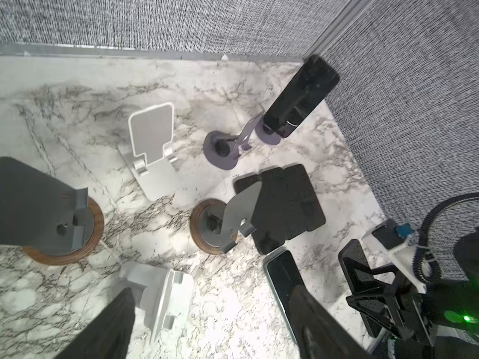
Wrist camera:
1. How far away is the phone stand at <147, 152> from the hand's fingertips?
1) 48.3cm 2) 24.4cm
2)
